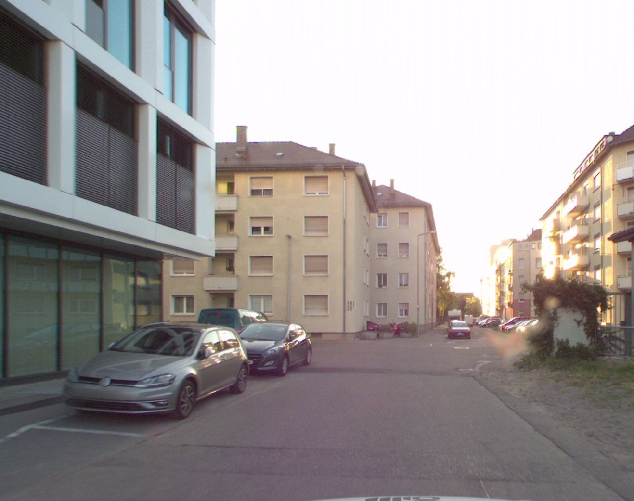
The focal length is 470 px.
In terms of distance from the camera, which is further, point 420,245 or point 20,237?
point 420,245

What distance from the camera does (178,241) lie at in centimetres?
1404

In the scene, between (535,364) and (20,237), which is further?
(535,364)

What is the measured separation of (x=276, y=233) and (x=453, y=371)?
22.1 metres

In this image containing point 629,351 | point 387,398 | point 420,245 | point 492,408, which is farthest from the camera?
point 420,245

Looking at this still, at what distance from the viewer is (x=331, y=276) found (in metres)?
33.0

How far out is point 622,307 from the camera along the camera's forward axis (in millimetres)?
13079

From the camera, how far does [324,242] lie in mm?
33440

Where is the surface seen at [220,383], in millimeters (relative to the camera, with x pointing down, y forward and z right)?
(2518, 9055, -1779)

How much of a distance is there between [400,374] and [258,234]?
2497 centimetres

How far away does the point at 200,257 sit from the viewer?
615 inches

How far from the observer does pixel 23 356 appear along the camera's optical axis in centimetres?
1472

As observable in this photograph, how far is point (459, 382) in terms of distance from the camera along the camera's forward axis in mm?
11468

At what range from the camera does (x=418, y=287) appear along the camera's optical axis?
47.6 meters

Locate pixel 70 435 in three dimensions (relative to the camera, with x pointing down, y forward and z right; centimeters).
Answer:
(251, 672, -329)

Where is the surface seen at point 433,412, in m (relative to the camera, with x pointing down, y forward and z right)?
(2.74, 7.57, 2.02)

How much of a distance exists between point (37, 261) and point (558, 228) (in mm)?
52889

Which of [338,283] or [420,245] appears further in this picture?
[420,245]

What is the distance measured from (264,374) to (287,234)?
21.2 metres

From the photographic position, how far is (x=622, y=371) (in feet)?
31.9

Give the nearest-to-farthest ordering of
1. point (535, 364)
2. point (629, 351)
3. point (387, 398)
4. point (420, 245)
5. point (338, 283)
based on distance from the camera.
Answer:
point (387, 398) < point (629, 351) < point (535, 364) < point (338, 283) < point (420, 245)

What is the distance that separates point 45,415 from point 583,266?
46.2 metres

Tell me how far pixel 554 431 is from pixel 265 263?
29404 millimetres
